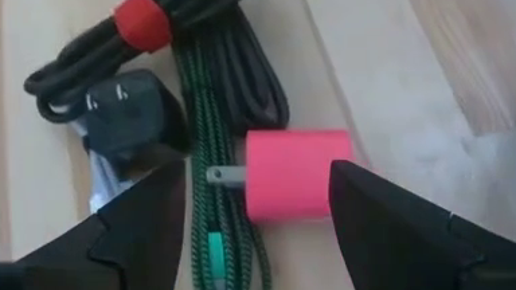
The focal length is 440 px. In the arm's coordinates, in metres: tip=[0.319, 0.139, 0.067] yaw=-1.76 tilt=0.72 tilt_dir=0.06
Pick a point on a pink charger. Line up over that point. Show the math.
Pink charger: at (292, 156)
Going straight down, the gripper lands at: (277, 198)
Gap right in the picture ≈ 0.006 m
Gap up in the picture ≈ 0.015 m
Picture right, in the arm's axes = (cos(yaw), sin(yaw)) = (cos(-1.76), sin(-1.76)) = (-0.188, -0.982)
Picture up, in the arm's axes = (-sin(yaw), cos(yaw)) = (0.982, -0.188)
Move = gap right * picture right + gap up * picture up = 0.006 * (-0.188, -0.982) + 0.015 * (0.982, -0.188) = (0.014, -0.009) m
Target = tip + move = (0.319, 0.139) + (0.014, -0.009) = (0.333, 0.130) m
Length of the move = sqrt(0.014^2 + (-0.009)^2) = 0.017 m
Lined up before the move (within 0.02 m)? 0.017 < 0.02, so yes
